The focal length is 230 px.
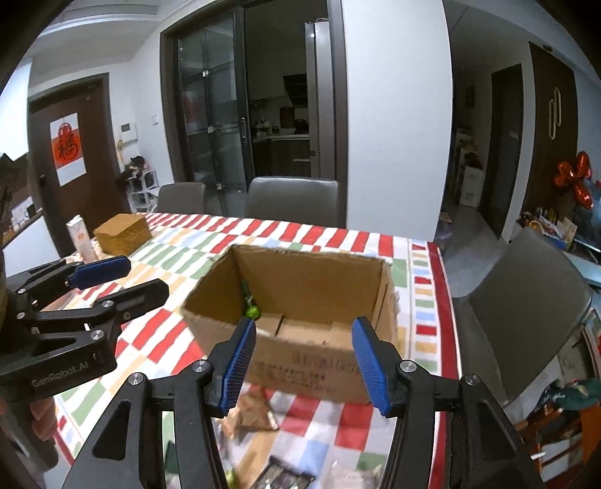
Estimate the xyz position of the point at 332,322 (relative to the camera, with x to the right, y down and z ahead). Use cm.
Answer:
(4.9, 10.7, 38.2)

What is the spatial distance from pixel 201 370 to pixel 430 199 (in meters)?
1.445

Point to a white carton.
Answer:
[81,237]

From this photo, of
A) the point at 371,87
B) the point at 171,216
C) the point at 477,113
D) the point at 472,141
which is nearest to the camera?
the point at 171,216

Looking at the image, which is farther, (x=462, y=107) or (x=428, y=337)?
(x=462, y=107)

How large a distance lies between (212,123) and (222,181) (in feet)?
1.714

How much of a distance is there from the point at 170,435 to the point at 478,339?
840 mm

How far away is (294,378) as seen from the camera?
24.5cm

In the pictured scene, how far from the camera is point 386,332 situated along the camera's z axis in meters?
0.233

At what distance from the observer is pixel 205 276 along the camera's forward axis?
0.280 meters

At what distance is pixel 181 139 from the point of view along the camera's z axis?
65.54 inches

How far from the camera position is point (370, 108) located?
104.3cm

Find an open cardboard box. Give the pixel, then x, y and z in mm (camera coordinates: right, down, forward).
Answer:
(331, 361), at (26, 96, 203)

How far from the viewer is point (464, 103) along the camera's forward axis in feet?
8.218

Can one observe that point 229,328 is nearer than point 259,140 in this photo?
Yes

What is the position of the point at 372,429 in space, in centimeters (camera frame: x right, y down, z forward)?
(9.1, 22.5, 23.6)

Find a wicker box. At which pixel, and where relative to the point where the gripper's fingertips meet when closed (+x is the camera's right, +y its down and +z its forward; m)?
(122,232), offset (-0.604, -0.125, 0.466)

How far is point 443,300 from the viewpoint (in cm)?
41.7

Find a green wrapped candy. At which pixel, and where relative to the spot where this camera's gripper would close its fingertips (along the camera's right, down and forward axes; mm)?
[252,311], offset (-89, 55, 261)

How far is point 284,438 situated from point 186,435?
26.2cm

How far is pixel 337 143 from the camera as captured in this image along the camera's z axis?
1.229 metres
